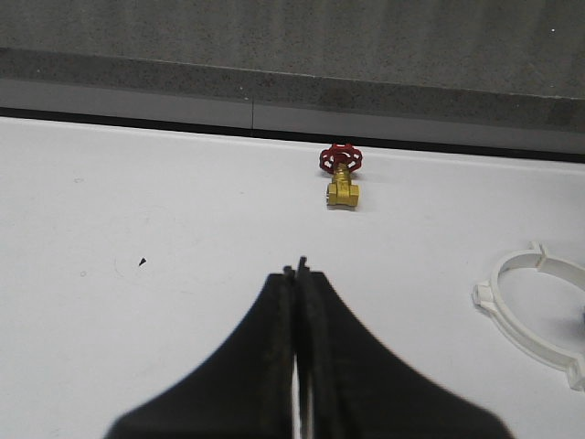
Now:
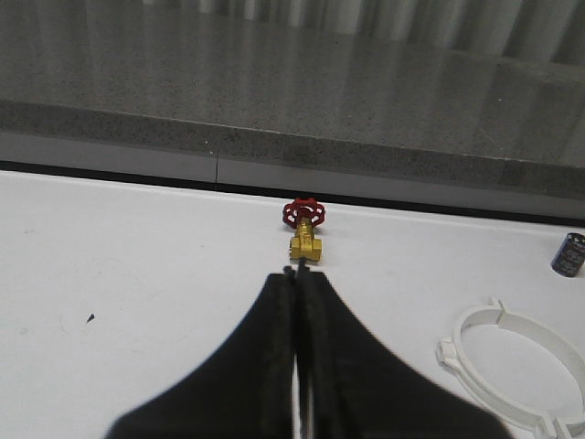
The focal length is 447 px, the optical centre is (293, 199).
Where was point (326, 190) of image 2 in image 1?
[364, 134]
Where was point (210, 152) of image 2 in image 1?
[245, 98]
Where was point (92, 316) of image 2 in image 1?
[143, 260]
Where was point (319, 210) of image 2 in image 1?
[356, 156]
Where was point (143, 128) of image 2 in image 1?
[179, 75]
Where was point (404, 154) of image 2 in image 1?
[446, 94]
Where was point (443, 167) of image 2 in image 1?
[487, 108]
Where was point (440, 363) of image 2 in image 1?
[476, 306]
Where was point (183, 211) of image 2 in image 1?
[221, 158]
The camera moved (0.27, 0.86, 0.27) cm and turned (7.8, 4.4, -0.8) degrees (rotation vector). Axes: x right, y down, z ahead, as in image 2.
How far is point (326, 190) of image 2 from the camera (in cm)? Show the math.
Match in image 1: (364, 134)
Lens distortion: small
Corrected for the turn = (364, 134) rotated by (-7.8, -4.4, 0.8) degrees = (329, 196)
Disparity in y = 196 - 190 = 6 px, too small to triangulate
Estimated depth ≈ 61.8 cm
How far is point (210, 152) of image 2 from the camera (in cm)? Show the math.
Match in image 1: (245, 98)
Lens distortion: small
Corrected for the turn = (245, 98) rotated by (-7.8, -4.4, 0.8) degrees = (212, 159)
Disparity in y = 159 - 152 = 7 px, too small to triangulate
Estimated depth ≈ 57.4 cm
